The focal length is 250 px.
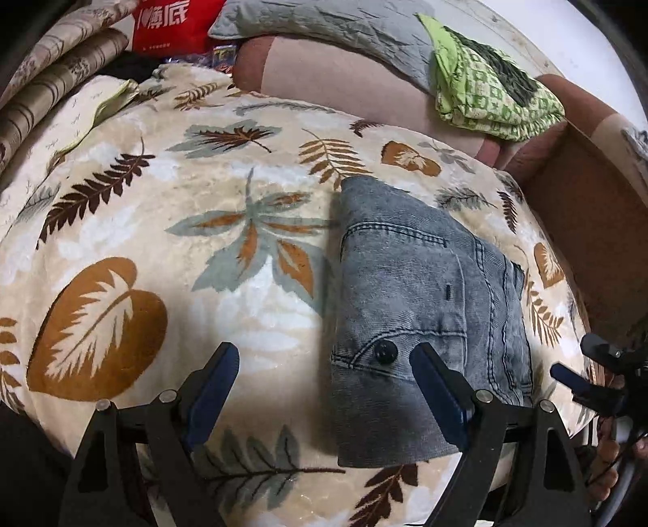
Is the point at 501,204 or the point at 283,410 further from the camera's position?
the point at 501,204

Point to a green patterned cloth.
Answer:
(490,93)

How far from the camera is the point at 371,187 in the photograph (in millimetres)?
219

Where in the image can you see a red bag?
(177, 20)

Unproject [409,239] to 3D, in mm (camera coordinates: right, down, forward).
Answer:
(67, -31, 184)

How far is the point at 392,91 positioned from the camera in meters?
0.47

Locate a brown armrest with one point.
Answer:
(587, 226)

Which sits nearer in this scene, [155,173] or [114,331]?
[114,331]

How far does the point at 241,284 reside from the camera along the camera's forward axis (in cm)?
18.4

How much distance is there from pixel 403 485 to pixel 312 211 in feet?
0.87

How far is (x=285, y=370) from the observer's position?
0.16 meters

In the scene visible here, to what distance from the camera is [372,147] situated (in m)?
0.39

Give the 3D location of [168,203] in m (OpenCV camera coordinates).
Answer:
(-0.153, -0.075, 0.207)

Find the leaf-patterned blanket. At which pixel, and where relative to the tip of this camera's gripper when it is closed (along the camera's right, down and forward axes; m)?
(170, 251), offset (-0.127, -0.057, 0.049)

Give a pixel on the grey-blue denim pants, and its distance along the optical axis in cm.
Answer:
[421,307], 15.5 cm

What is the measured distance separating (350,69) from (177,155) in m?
0.47

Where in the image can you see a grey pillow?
(324, 28)

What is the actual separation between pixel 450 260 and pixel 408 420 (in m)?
0.13

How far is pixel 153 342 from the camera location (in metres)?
0.14

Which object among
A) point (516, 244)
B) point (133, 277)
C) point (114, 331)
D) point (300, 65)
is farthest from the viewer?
point (300, 65)

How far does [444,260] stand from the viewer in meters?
0.18

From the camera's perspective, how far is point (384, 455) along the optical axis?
0.342 feet

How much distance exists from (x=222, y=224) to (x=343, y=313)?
0.449 feet
